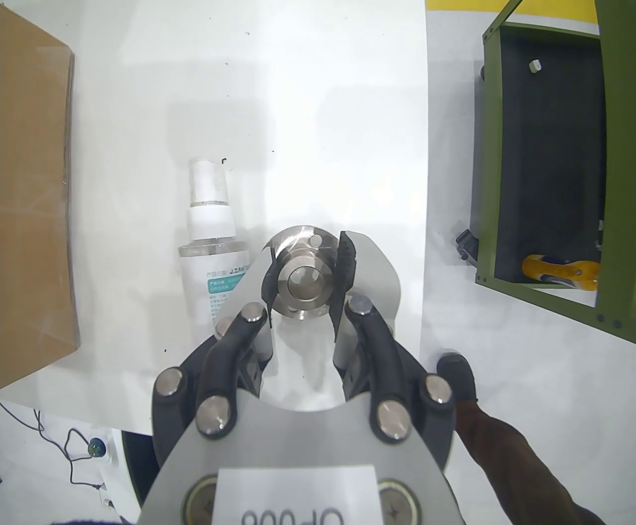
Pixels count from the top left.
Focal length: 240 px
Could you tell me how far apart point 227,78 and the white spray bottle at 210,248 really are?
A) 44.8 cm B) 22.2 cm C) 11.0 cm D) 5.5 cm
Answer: C
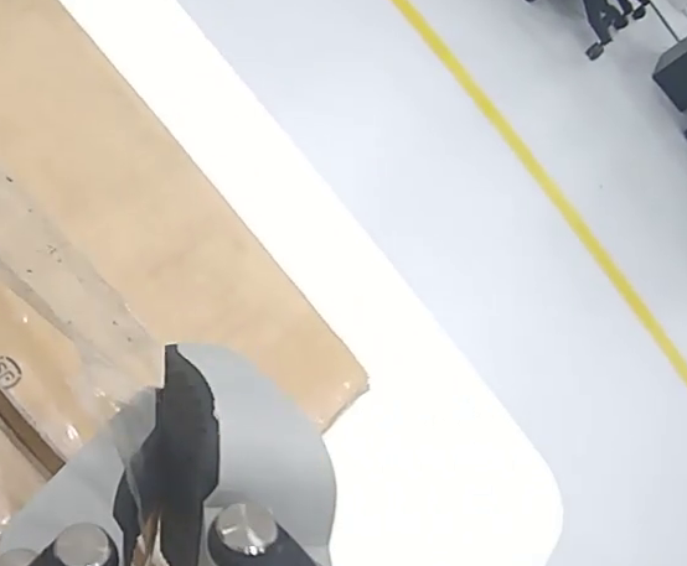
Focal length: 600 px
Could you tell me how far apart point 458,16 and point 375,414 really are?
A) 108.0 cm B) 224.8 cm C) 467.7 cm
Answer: B
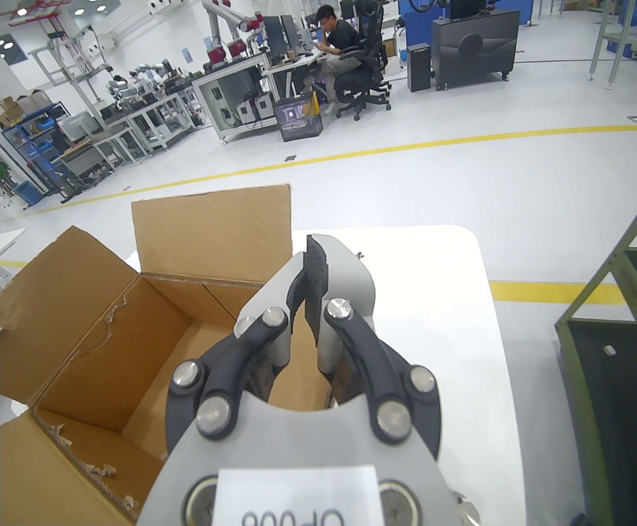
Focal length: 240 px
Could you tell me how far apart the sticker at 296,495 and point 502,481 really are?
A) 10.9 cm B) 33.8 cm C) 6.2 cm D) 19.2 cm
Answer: B
